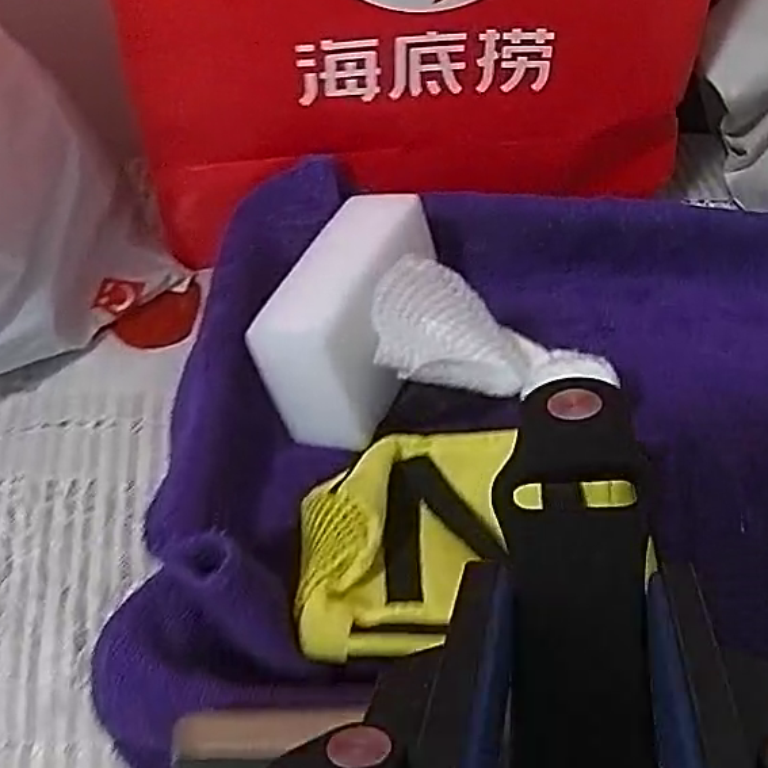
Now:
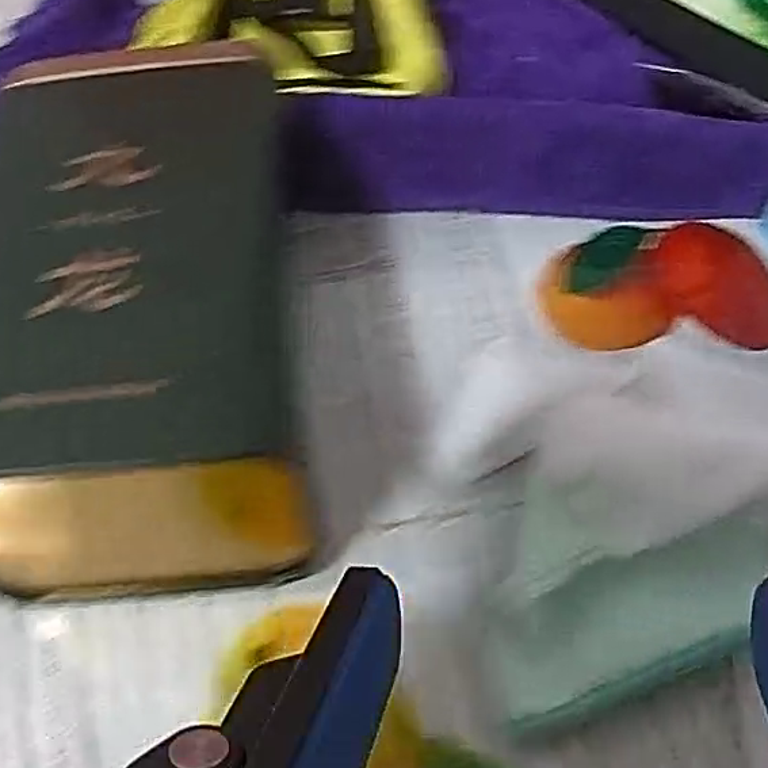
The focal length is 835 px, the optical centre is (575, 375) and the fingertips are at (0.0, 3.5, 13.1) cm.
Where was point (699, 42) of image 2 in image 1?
out of view
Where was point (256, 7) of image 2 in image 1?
[436, 481]
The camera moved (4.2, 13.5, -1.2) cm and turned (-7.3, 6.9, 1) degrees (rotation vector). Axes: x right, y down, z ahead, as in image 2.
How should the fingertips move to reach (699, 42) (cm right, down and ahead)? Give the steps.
In image 1: out of view, so can't triangulate
Depth ≈ 30.9 cm
Right of the camera ≈ 4.9 cm
Down from the camera ≈ -13.2 cm
From the fingertips = (right, down, depth) - fingertips = (4.9, -13.2, 30.9) - (0.0, 3.5, 13.1) = (4.9, -16.7, 17.8) cm
Would the fingertips close on that exact spot? no
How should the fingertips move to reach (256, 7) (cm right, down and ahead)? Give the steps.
In image 1: (436, 481)
Lens distortion: too large to triangulate
Depth ≈ 25.5 cm
Right of the camera ≈ -11.1 cm
Down from the camera ≈ -12.8 cm
From the fingertips = (right, down, depth) - fingertips = (-11.1, -12.8, 25.5) - (0.0, 3.5, 13.1) = (-11.1, -16.3, 12.4) cm
Would the fingertips close on that exact spot? no
